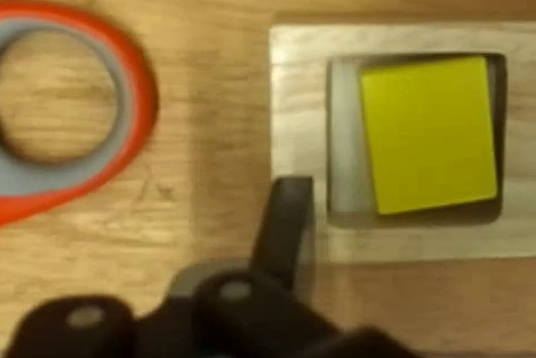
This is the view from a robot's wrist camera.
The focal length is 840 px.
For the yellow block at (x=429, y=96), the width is 1.0 in.
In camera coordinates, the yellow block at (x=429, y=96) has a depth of 6.8 in.
